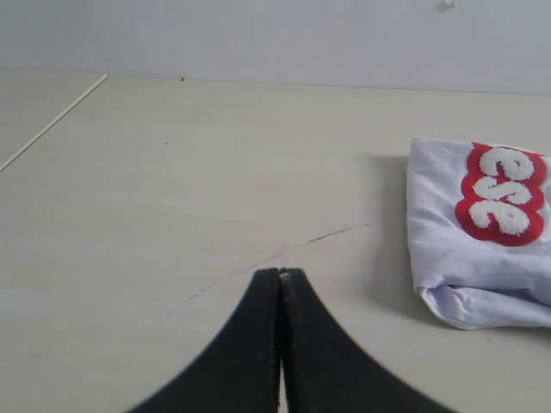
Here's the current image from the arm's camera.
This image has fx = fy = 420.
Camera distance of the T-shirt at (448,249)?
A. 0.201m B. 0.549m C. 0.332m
C

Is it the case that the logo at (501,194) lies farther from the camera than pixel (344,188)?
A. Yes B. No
B

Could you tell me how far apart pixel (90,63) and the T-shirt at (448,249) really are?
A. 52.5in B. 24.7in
B

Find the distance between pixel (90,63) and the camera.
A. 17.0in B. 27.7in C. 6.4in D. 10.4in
B

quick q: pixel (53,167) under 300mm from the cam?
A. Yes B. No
B

